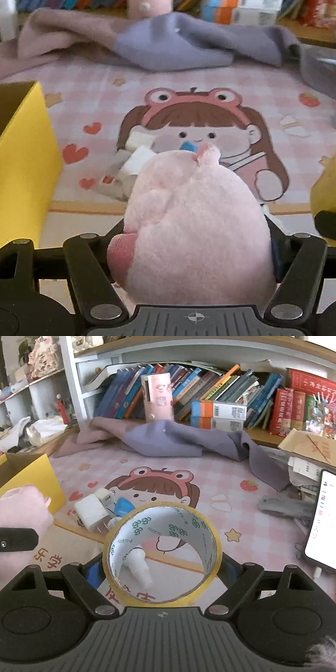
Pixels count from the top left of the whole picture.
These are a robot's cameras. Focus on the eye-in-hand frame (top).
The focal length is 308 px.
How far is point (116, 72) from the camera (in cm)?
48.6
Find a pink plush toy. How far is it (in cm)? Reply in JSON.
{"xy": [196, 225], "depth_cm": 9.6}
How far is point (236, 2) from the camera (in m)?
0.52
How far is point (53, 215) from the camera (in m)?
0.29
